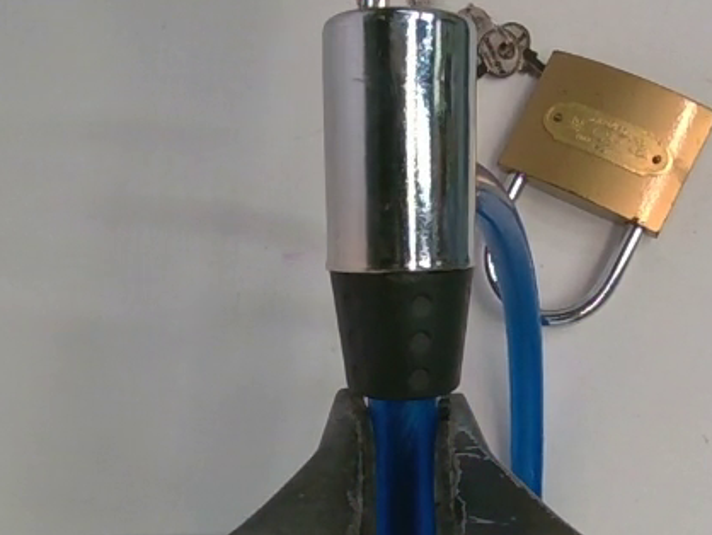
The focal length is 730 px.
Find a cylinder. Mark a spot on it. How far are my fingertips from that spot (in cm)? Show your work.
Where the fingertips would meet: pixel (413, 409), depth ~ 14.9 cm
Cylinder: pixel (399, 67), depth ~ 10.5 cm
Forward = object depth - fingertip depth = 10.5 - 14.9 = -4.4 cm
Right of the fingertips ~ -0.2 cm
Down from the fingertips ~ -5.4 cm
Distance = sqrt(forward**2 + right**2 + down**2) = sqrt((-4.4)**2 + (-0.2)**2 + (-5.4)**2) = 7.0 cm
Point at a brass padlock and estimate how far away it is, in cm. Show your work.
Location: (610, 132)
Opposite edges: (503, 153), (659, 231)
Size in the image = sqrt((659 - 503)**2 + (231 - 153)**2) = 174 px
Physical size ~ 6.5 cm
Depth = focal length * physical size / size in the image = 730 * 6.5 / 174 = 27.3 cm
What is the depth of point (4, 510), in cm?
32.9
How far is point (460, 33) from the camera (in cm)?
10.9
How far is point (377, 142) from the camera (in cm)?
10.8
